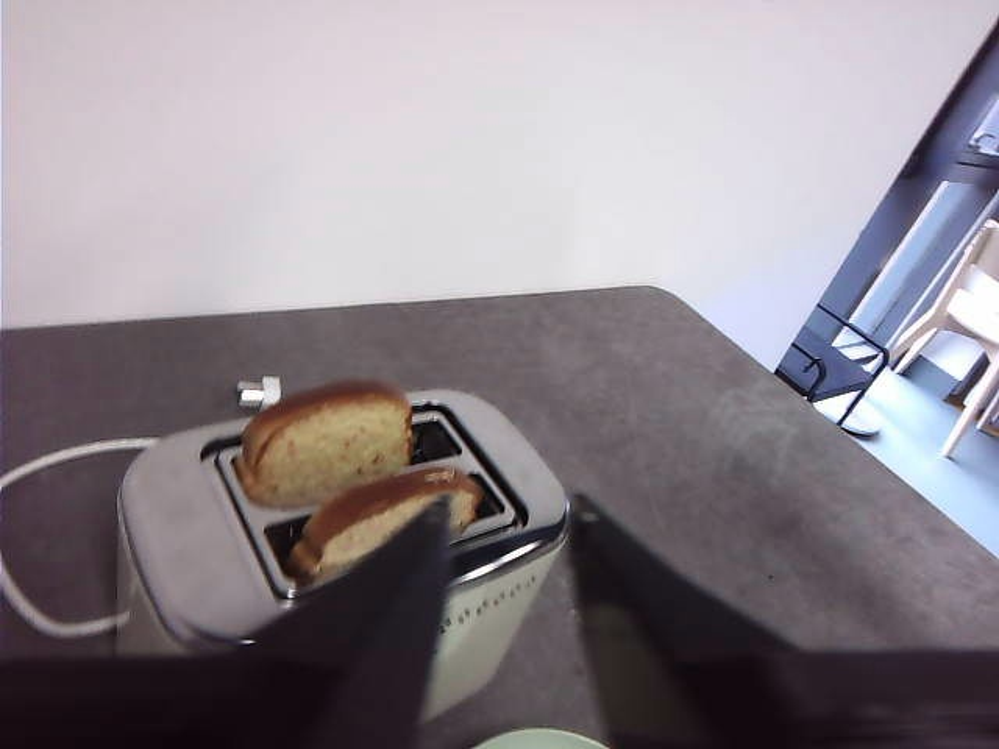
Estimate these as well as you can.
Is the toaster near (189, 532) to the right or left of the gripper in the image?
left
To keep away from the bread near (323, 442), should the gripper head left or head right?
right
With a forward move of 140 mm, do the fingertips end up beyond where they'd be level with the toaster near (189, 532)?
nope
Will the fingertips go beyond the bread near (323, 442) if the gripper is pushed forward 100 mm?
nope
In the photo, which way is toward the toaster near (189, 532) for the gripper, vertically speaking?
down
